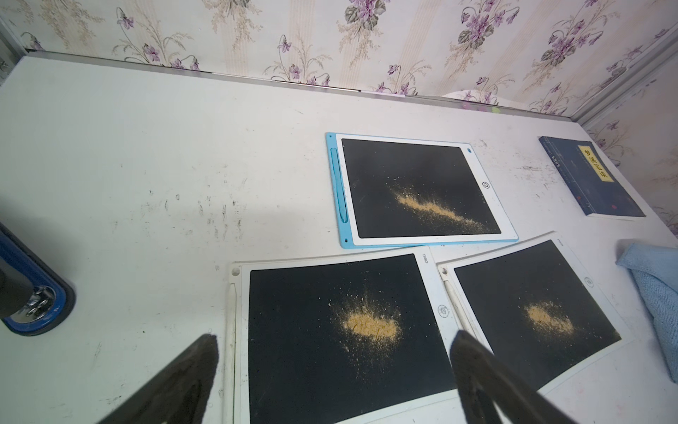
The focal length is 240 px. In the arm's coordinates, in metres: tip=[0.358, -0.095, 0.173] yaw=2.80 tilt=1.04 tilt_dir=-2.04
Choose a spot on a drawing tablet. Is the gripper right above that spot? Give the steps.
Drawing tablet: pixel (413, 192)
Where the gripper would land: (299, 358)
Gap right in the picture: about 0.158 m
Gap up in the picture: about 0.206 m
Picture right, in the arm's axes = (cos(yaw), sin(yaw)) = (cos(2.80), sin(2.80)) = (-0.942, 0.335)
Picture up, in the arm's axes = (-sin(yaw), cos(yaw)) = (-0.335, -0.942)
Move = gap right * picture right + gap up * picture up = 0.158 * (-0.942, 0.335) + 0.206 * (-0.335, -0.942) = (-0.218, -0.141) m
New position = tip + move = (0.358, -0.095) + (-0.218, -0.141) = (0.140, -0.236) m
Length of the move = sqrt((-0.218)^2 + (-0.141)^2) = 0.260 m
Lined up (within 0.02 m)? 0.260 >= 0.02, so no
